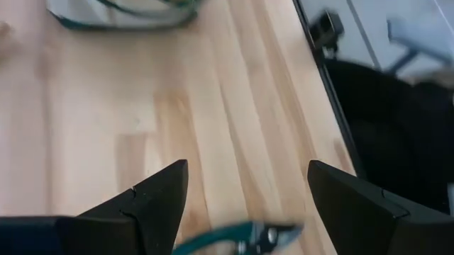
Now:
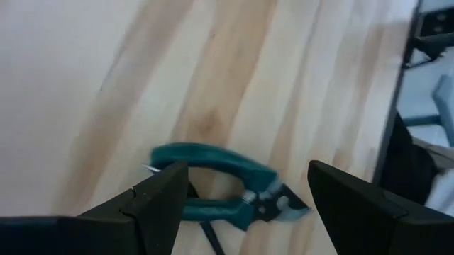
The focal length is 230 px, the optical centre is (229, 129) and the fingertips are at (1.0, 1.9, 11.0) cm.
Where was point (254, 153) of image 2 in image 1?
[234, 216]
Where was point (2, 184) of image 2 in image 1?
out of view
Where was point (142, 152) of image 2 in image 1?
out of view
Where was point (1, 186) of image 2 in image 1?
out of view
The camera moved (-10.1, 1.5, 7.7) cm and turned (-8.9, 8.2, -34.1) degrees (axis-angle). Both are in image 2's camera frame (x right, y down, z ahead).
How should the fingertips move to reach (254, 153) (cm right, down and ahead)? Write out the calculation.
Same point in image 1: (234, 216)
Lens distortion: small
With the camera's turn undone = (234, 216) rotated by (8.9, -8.2, 34.1) degrees = (165, 159)
Shift in x = 165 - 254 = -89 px
Pixels from centre = 165 - 229 = -64 px
Depth = (focal length * move right - pixels from centre * move ahead) / shift = (230 * (-10.1) - (-64) * 7.7) / (-89) = (-2323 - (-492.8)) / (-89) = -1830.2 / (-89) = 20.6 cm
Right of the camera = (x - centre x) * depth / focal length = (254 - 229) * 20.6 / 230 = 2.2 cm
Down from the camera = (y - centre y) * depth / focal length = (153 - 129) * 20.6 / 230 = 2.1 cm
Offset = (right, down, depth) - fingertips = (2.2, 2.1, 20.6) - (1.0, 1.9, 11.0) = (1.2, 0.2, 9.6) cm
Between the fingers? no
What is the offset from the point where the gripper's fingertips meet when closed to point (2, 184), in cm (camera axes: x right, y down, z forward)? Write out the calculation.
Same point in image 1: out of view, so can't triangulate
Depth by eye ≈ 11.3 cm
Right of the camera = (x - centre x) * depth / focal length = (2 - 229) * 11.3 / 230 = -11.2 cm
Down from the camera = (y - centre y) * depth / focal length = (184 - 129) * 11.3 / 230 = 2.7 cm
Offset = (right, down, depth) - fingertips = (-11.2, 2.7, 11.3) - (1.0, 1.9, 11.0) = (-12.2, 0.8, 0.3) cm
Between the fingers? no
